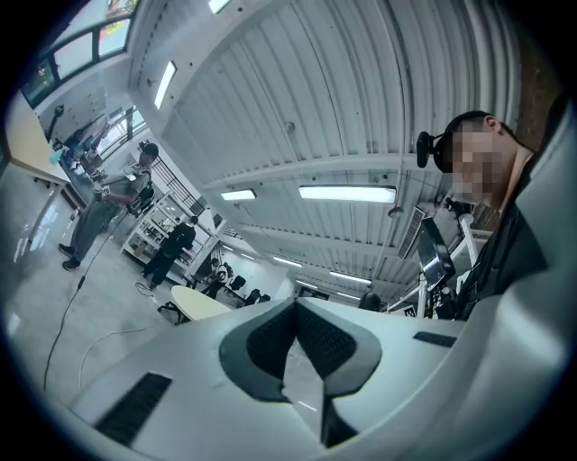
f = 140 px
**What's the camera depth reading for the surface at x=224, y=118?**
1.71 metres, roughly.

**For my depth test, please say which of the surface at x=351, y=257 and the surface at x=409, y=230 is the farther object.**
Farther: the surface at x=351, y=257

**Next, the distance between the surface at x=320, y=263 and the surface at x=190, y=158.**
It comes to 5.21 metres.

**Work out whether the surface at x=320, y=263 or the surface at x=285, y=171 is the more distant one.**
The surface at x=320, y=263 is deeper.

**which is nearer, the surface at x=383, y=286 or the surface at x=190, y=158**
The surface at x=190, y=158, it seems.

